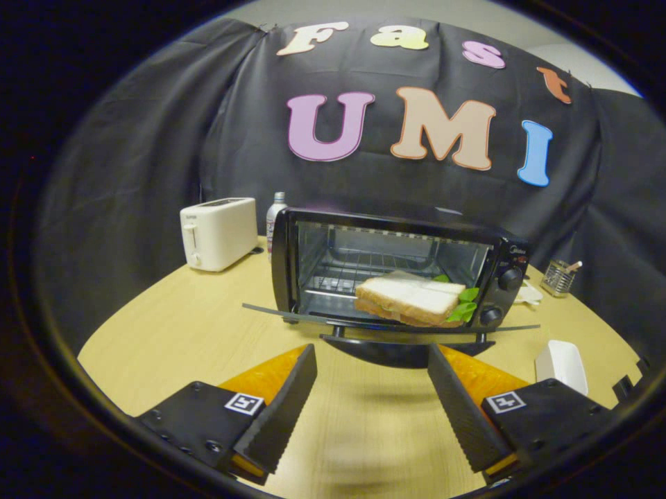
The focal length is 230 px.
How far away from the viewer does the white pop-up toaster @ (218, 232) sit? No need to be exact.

18in

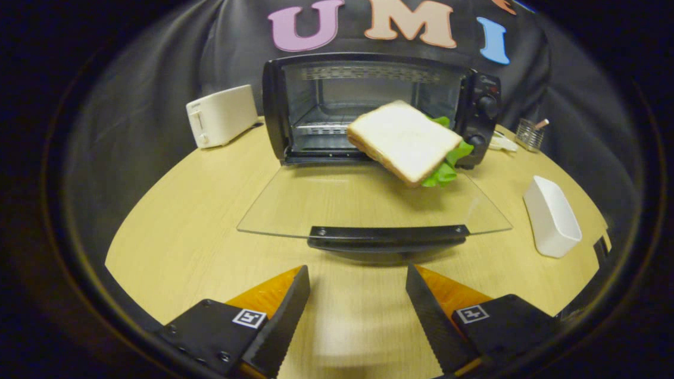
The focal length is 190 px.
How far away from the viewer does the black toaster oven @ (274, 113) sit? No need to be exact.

9in

